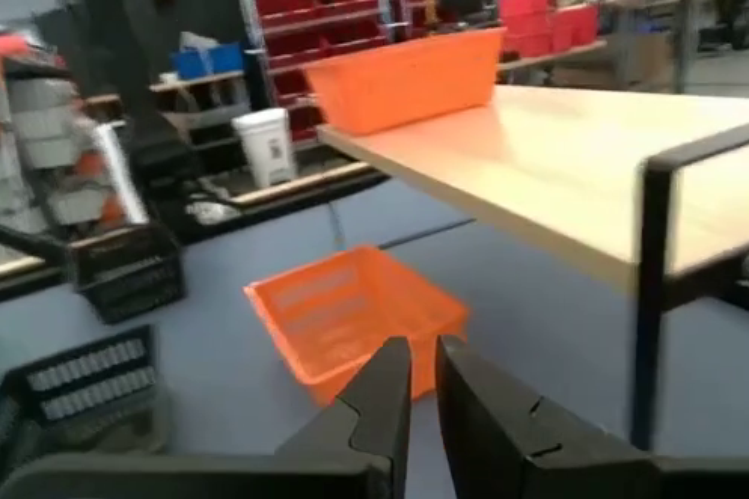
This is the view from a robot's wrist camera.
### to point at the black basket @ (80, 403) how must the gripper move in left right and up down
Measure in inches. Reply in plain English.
The offset is 8.6 in left and 6.0 in down.

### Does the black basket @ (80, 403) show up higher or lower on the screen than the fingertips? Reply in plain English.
In the photo, the black basket @ (80, 403) appears lower than the fingertips.

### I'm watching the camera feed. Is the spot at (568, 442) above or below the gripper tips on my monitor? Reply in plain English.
The spot at (568, 442) appears below the gripper tips in the picture.

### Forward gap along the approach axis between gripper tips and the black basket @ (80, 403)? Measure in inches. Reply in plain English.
The black basket @ (80, 403) is 7.6 in ahead.

